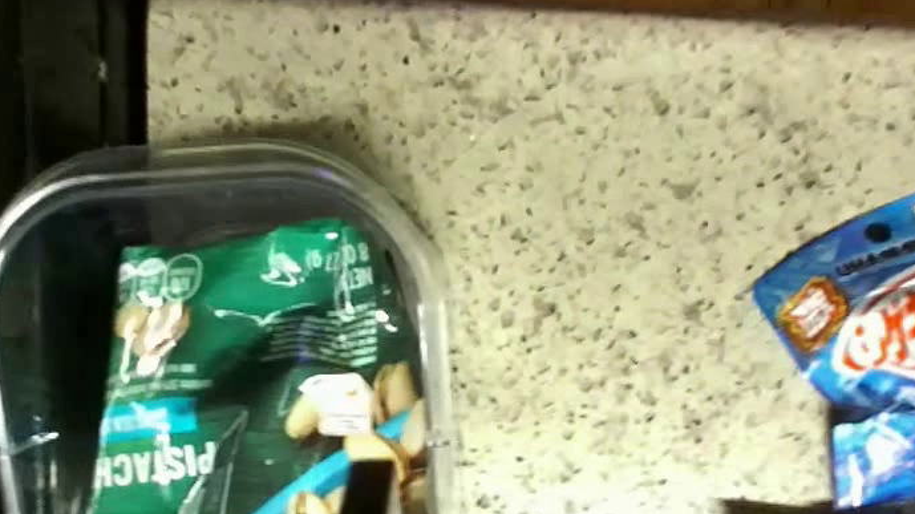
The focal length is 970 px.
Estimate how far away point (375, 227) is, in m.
0.27
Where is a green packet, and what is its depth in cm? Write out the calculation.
Pixel: (264, 379)
Edge pixels: (101, 427), (426, 412)
Size in the image = √((426 - 101)² + (427 - 412)²) = 325 px
True size ≈ 9.4 cm
Depth = focal length · true size / size in the image = 970 · 9.4 / 325 = 28.1 cm
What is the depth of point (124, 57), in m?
0.32
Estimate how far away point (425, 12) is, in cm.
30.6
